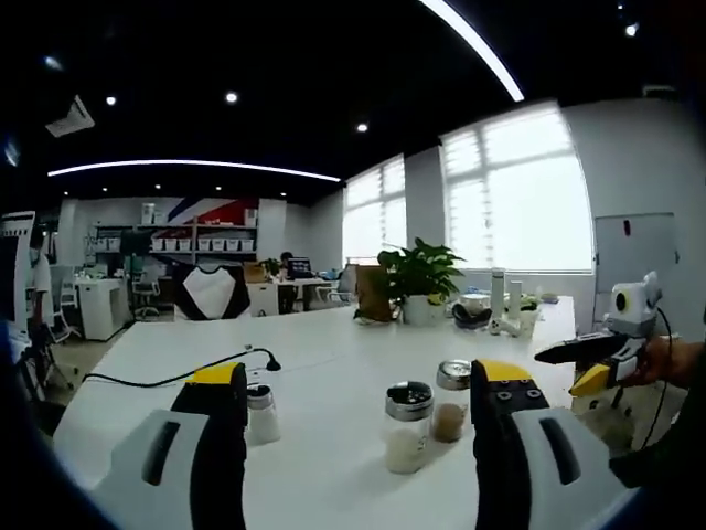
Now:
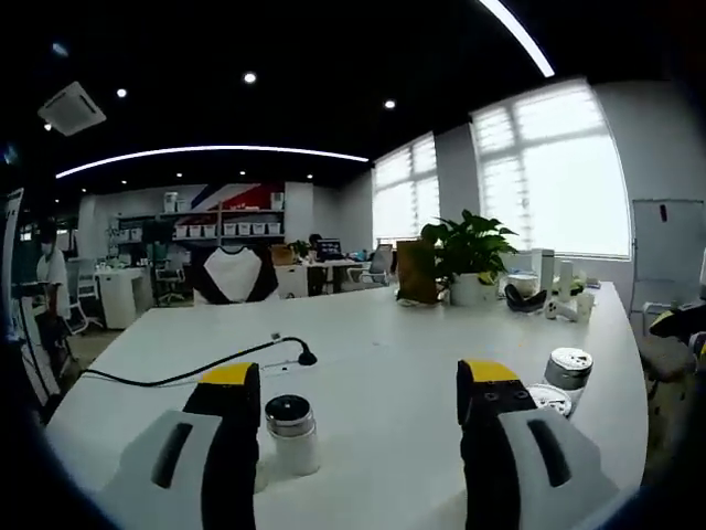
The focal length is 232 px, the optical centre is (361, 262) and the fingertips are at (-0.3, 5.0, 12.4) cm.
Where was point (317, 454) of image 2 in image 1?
[278, 428]
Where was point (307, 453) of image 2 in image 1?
[269, 426]
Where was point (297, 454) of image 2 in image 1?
[264, 426]
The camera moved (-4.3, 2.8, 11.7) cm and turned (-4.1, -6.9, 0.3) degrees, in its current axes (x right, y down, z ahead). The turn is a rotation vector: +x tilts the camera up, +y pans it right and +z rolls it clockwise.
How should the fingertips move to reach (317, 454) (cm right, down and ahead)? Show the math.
Match in image 1: (278, 428)
Lens distortion: large, but it has little effect on this depth
Without the rotation = (278, 428) rotated by (4.1, 6.9, -0.3) degrees = (312, 399)
Parallax in y = 399 - 454 = -55 px
Pixels from centre = 399 - 262 = 137 px
Depth = (focal length · move down - pixels from centre · move ahead) / parallax = (232 · 2.8 - 137 · 11.7) / (-55) = (649.6 - 1602.9) / (-55) = -953.3 / (-55) = 17.3 cm
Right of the camera ≈ -4.5 cm
Down from the camera ≈ 19.6 cm
Offset = (right, down, depth) - fingertips = (-4.5, 19.6, 17.3) - (-0.3, 5.0, 12.4) = (-4.2, 14.6, 4.9) cm
Is that point where the fingertips would close? no
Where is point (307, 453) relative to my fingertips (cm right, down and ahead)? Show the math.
Match in image 1: (269, 426)
Lens distortion: large, but it has little effect on this depth
Without the rotation = (269, 426) rotated by (4.1, 6.9, -0.3) degrees = (304, 397)
Parallax in y = 397 - 453 = -56 px
Pixels from centre = 397 - 262 = 135 px
Depth = (focal length · move down - pixels from centre · move ahead) / parallax = (232 · 2.8 - 135 · 11.7) / (-56) = (649.6 - 1579.5) / (-56) = -929.9 / (-56) = 16.6 cm
Right of the camera ≈ -5.3 cm
Down from the camera ≈ 18.8 cm
Offset = (right, down, depth) - fingertips = (-5.3, 18.8, 16.6) - (-0.3, 5.0, 12.4) = (-5.0, 13.8, 4.2) cm
Is that point where the fingertips would close? no
